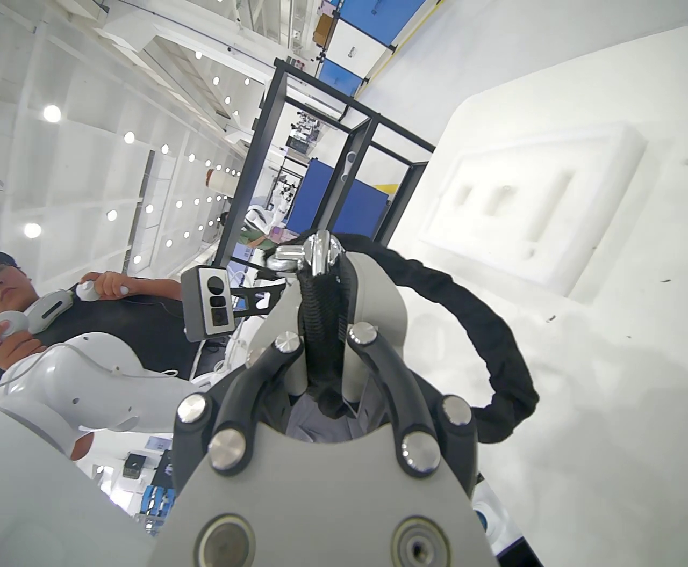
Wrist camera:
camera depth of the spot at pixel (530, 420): 0.283 m.
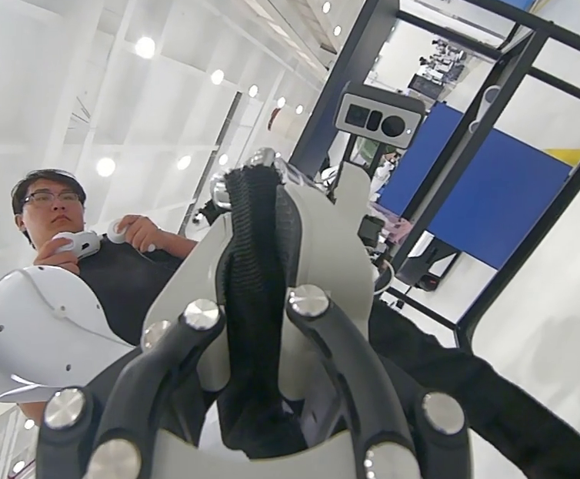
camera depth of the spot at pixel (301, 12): 5.422 m.
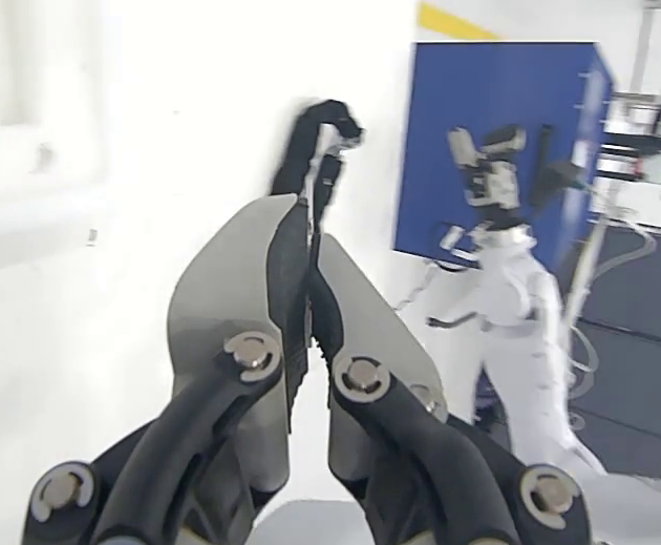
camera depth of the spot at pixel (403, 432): 0.082 m.
